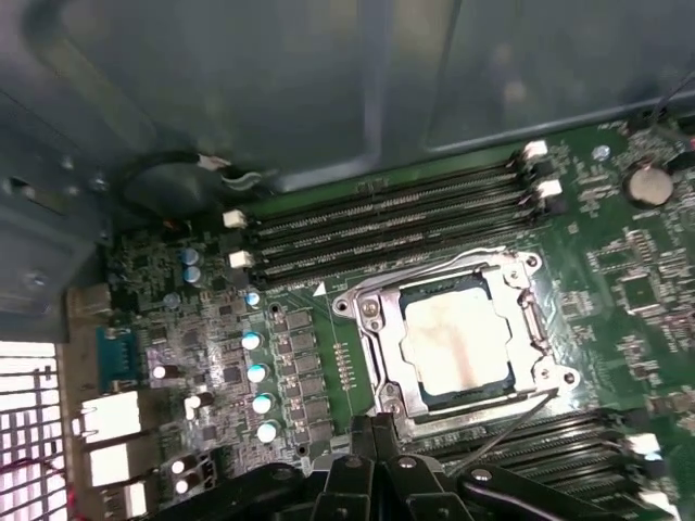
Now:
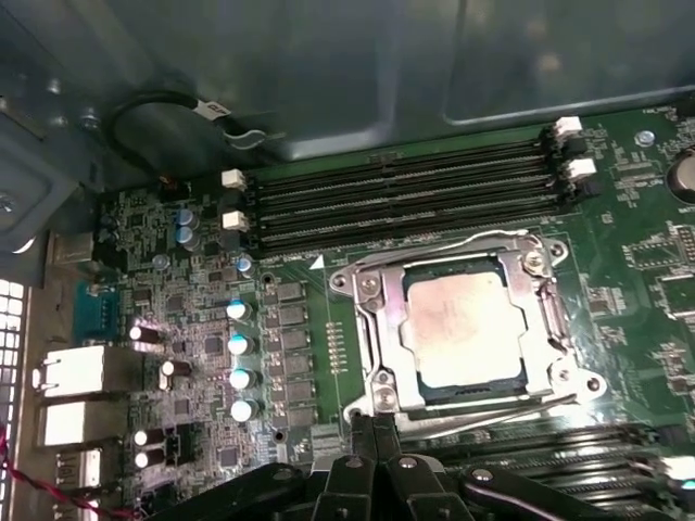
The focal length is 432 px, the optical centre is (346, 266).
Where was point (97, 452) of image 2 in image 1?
[140, 484]
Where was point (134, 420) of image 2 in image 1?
[166, 450]
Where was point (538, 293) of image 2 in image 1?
[518, 303]
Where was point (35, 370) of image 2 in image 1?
[75, 420]
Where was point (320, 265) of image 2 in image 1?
[322, 291]
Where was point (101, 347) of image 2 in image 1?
[134, 392]
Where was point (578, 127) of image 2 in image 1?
[544, 151]
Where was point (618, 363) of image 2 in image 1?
[589, 356]
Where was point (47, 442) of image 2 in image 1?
[95, 483]
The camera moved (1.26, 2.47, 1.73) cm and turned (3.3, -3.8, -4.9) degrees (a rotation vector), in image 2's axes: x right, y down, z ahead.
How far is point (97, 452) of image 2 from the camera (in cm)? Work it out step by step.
In image 1: (140, 484)
Lens distortion: small
Corrected for the turn = (140, 484) rotated by (-3.3, 3.8, 4.9) degrees = (150, 491)
Shift in x = 150 - 97 = 53 px
Pixels from centre = 150 - 346 = -196 px
Depth = (focal length × move right - pixels from centre × move ahead) / shift = (432 × 1.26 - (-196) × 1.73) / 53 = (544.32 - (-339.08)) / 53 = 883.4 / 53 = 16.7 cm
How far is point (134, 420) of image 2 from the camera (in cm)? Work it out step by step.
In image 1: (166, 450)
Lens distortion: small
Corrected for the turn = (166, 450) rotated by (-3.3, 3.8, 4.9) degrees = (179, 460)
Shift in x = 179 - 134 = 45 px
Pixels from centre = 179 - 346 = -167 px
Depth = (focal length × move right - pixels from centre × move ahead) / shift = (432 × 1.26 - (-167) × 1.73) / 45 = (544.32 - (-288.91)) / 45 = 833.23 / 45 = 18.5 cm
